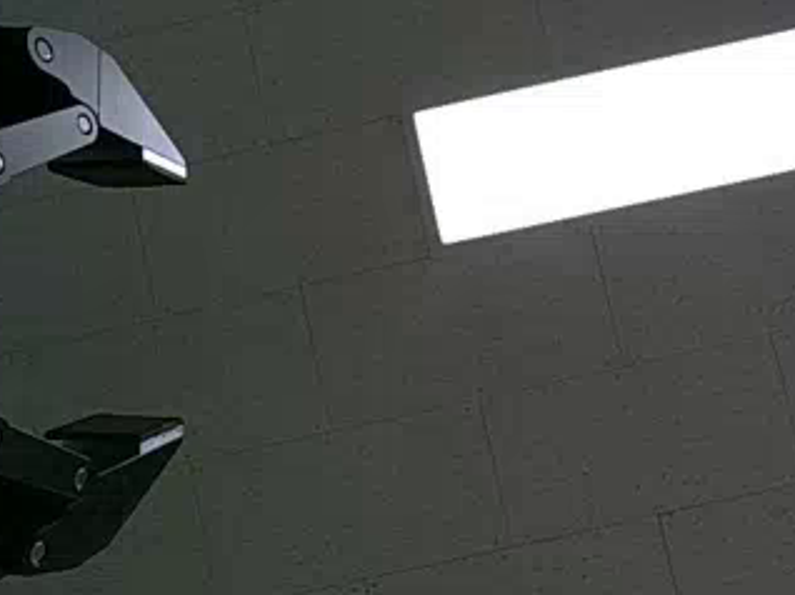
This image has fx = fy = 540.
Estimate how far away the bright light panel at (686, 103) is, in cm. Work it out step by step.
Actual span ≈ 27.8 cm
Edges: (676, 56), (705, 188)
Span in the image = sqrt((705 - 676)^2 + (188 - 56)^2) = 135 px
Distance = focal length * actual span / span in the image = 540 * 27.8 / 135 = 111.2 cm
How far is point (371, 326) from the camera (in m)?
1.075
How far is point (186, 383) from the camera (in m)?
1.077
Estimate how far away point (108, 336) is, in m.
1.083
